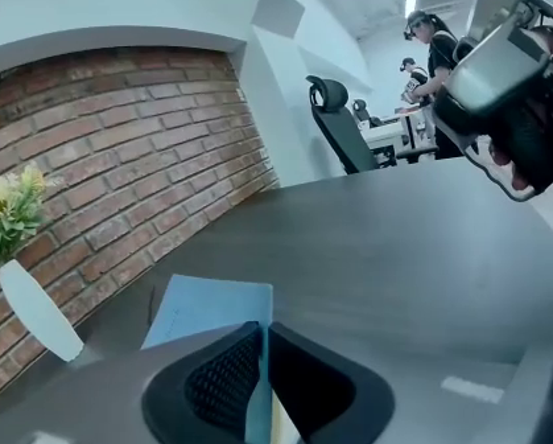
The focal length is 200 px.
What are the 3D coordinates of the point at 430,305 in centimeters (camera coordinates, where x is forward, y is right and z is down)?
(15.5, 14.7, 7.7)

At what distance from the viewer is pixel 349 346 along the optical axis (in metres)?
0.154

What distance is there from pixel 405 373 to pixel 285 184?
3.140ft

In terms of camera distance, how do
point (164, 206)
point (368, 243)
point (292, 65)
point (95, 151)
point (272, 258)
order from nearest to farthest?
1. point (368, 243)
2. point (272, 258)
3. point (95, 151)
4. point (164, 206)
5. point (292, 65)

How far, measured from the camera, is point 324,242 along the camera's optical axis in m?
0.323

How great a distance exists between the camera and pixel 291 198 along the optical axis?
0.603 meters

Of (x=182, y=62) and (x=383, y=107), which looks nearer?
(x=182, y=62)

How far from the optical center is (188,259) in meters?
0.451

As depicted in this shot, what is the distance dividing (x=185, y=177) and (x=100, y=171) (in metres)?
0.258

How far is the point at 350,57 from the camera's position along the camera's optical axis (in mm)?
2320

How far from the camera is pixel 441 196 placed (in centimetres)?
31.2

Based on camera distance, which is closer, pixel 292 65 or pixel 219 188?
pixel 219 188

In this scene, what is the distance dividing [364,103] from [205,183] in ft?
10.165

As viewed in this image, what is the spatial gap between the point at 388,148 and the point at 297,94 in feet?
2.476

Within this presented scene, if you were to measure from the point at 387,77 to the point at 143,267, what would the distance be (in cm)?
455.5

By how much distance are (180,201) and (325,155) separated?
0.757 meters

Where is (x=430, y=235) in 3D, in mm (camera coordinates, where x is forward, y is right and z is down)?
(239, 212, 17)

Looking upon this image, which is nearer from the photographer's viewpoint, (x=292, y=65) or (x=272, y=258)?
(x=272, y=258)

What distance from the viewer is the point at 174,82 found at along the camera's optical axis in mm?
579

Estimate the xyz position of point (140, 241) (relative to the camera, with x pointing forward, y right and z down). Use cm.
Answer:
(47.9, -37.6, 5.1)

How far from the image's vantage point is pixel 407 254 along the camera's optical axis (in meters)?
0.228

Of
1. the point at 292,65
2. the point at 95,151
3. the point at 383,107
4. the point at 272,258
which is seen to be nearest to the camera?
the point at 272,258

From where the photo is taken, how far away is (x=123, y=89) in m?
0.439
